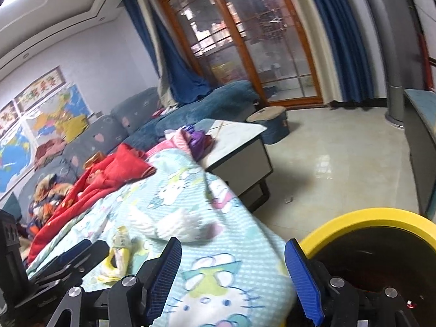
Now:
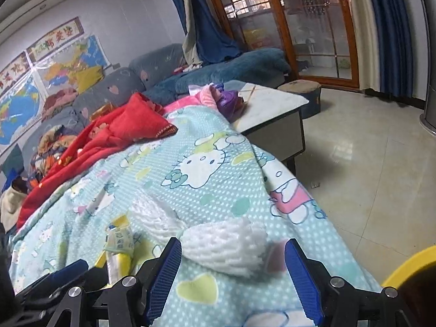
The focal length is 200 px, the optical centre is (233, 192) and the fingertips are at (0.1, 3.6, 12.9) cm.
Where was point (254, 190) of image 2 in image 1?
[201, 198]
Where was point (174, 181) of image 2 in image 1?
[155, 204]
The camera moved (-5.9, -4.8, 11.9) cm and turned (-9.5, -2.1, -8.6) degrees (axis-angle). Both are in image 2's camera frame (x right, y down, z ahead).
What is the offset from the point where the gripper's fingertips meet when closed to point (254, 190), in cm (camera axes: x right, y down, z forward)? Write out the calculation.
Same point in image 1: (201, 198)
Lens distortion: small
Corrected for the turn = (201, 198) rotated by (9.5, 2.1, 8.6) degrees = (210, 160)
Disparity in x = 210 − 254 = -44 px
Pixels from centre = 210 − 233 = -23 px
Depth = (focal length × move right − pixels from centre × move ahead) ÷ disparity = (200 × (-5.9) − (-23) × 11.9) ÷ (-44) = (-1180 − (-273.7)) ÷ (-44) = -906.3 ÷ (-44) = 20.6 cm
Right of the camera = (x − centre x) × depth ÷ focal length = (254 − 233) × 20.6 ÷ 200 = 2.2 cm
Down from the camera = (y − centre y) × depth ÷ focal length = (190 − 192) × 20.6 ÷ 200 = -0.2 cm
Offset = (right, down, depth) − fingertips = (2.2, -0.2, 20.6) − (0.1, 3.6, 12.9) = (2.1, -3.8, 7.7) cm
Is that point where the fingertips would close? no
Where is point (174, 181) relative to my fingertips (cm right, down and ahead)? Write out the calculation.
Same point in image 1: (155, 204)
Lens distortion: small
Corrected for the turn = (155, 204) rotated by (9.5, 2.1, 8.6) degrees = (164, 160)
Disparity in y = 160 − 181 = -21 px
Pixels from centre = 160 − 192 = -32 px
Depth = (focal length × move down − pixels from centre × move ahead) ÷ disparity = (200 × (-4.8) − (-32) × 11.9) ÷ (-21) = (-960 − (-380.8)) ÷ (-21) = -579.2 ÷ (-21) = 27.6 cm
Right of the camera ≈ -8.4 cm
Down from the camera ≈ -1.7 cm
Offset = (right, down, depth) − fingertips = (-8.4, -1.7, 27.6) − (0.1, 3.6, 12.9) = (-8.5, -5.3, 14.7) cm
Is that point where the fingertips would close? no
